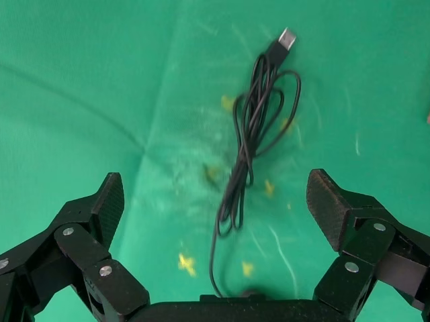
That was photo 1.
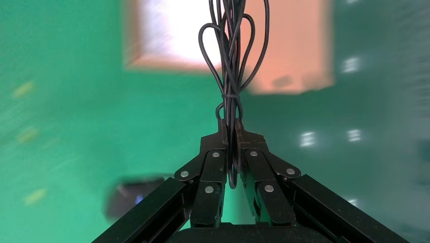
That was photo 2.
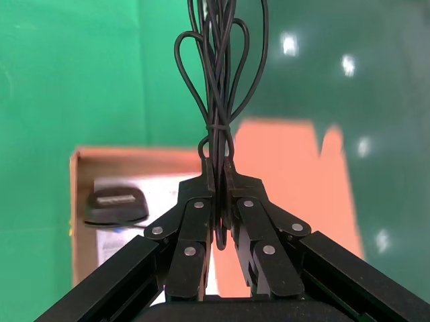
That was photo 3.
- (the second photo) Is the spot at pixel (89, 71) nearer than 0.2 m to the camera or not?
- no
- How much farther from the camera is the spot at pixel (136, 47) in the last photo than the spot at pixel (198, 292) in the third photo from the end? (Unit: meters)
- 0.134 m
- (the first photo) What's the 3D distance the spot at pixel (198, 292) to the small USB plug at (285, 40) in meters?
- 0.238 m
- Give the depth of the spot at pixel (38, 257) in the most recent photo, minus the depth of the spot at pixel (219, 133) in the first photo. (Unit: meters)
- 0.039 m
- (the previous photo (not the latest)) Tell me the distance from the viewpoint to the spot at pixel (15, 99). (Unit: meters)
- 0.263 m
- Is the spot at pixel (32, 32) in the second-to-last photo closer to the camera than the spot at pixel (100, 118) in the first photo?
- no
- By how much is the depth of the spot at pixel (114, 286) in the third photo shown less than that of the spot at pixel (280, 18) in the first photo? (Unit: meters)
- 0.167 m
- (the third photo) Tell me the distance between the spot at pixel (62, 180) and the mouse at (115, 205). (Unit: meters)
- 0.065 m
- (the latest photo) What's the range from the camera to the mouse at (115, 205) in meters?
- 0.326 m
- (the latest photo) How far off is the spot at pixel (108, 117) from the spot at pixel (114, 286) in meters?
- 0.319 m
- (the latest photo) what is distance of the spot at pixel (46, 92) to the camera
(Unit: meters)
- 0.327 m
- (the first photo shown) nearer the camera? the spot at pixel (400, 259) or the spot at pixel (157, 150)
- the spot at pixel (400, 259)
